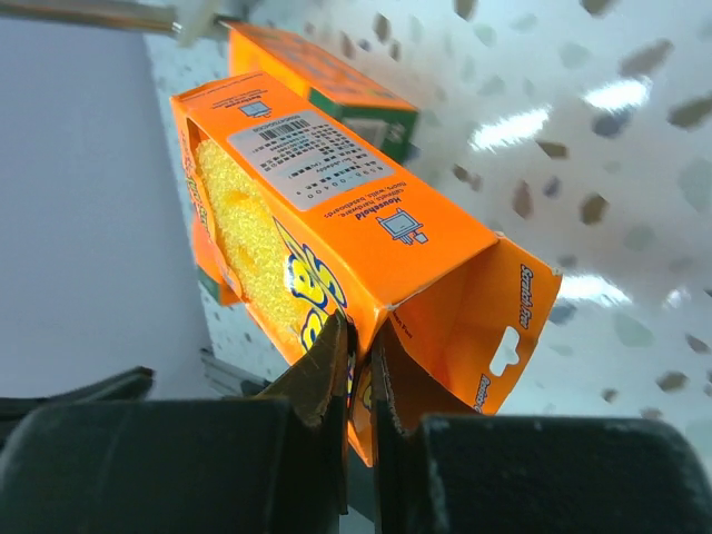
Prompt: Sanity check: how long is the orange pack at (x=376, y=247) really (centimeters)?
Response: 15.4

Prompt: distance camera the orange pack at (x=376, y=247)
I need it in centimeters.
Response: 11.9

